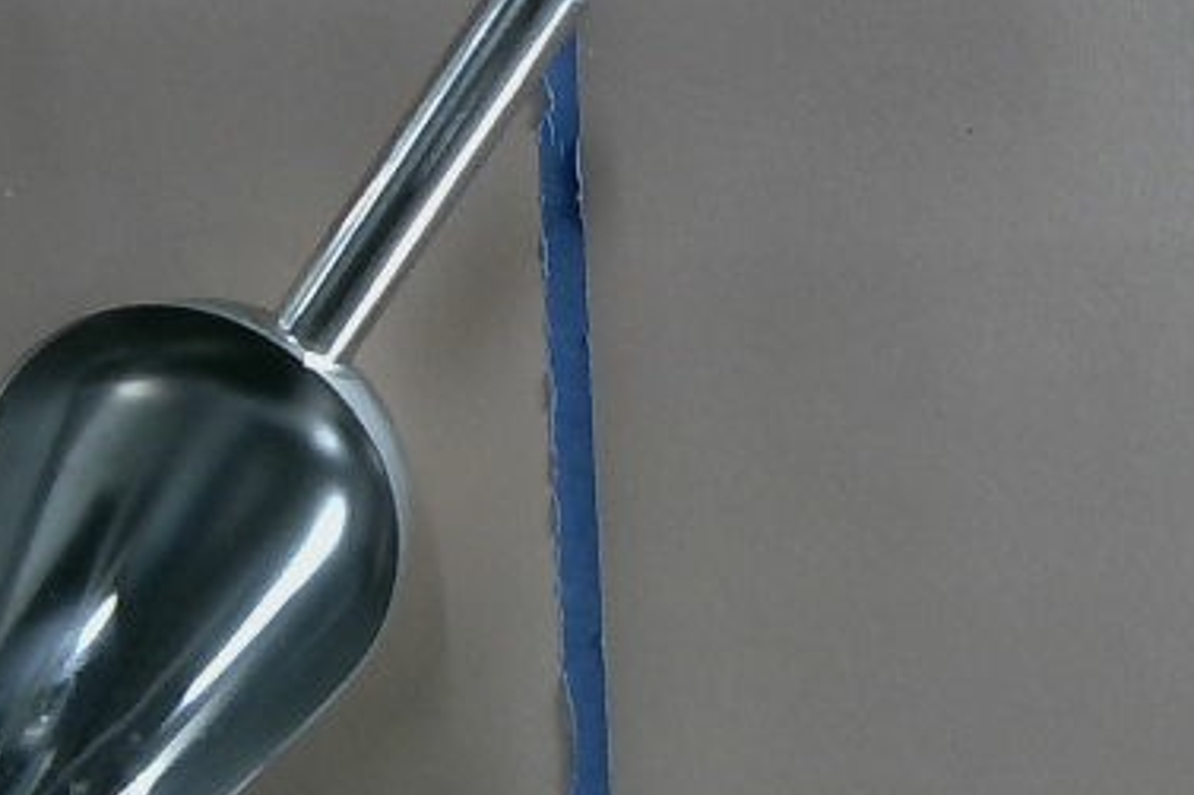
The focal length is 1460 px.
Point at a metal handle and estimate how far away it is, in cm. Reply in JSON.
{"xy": [524, 17], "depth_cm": 29.0}
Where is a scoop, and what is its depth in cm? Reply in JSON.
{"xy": [159, 584], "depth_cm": 31.9}
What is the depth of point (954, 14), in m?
0.34
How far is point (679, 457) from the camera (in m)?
0.35
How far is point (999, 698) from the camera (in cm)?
34.5
